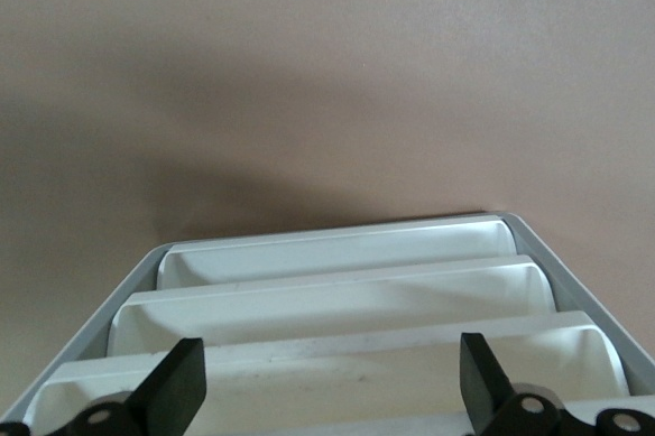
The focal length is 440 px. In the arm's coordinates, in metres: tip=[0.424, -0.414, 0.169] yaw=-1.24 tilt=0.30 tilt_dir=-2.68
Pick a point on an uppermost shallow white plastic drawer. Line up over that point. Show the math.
Uppermost shallow white plastic drawer: at (280, 254)
Spot straight below the gripper: (338, 175)
Error right in the picture ~ -0.046 m
Error up in the picture ~ -0.053 m
Picture right, in the arm's axes = (cos(yaw), sin(yaw)) = (cos(-1.24), sin(-1.24)) = (0.325, -0.946)
Picture up, in the arm's axes = (-sin(yaw), cos(yaw)) = (0.946, 0.325)
Move = error right * picture right + error up * picture up = -0.046 * (0.325, -0.946) + (-0.053) * (0.946, 0.325) = (-0.065, 0.026) m
Goal = tip + move = (0.424, -0.414) + (-0.065, 0.026) = (0.359, -0.388) m
Length of the move = sqrt((-0.065)**2 + 0.026**2) = 0.070 m
Lined up already (within 0.02 m)? 0.070 >= 0.02, so no
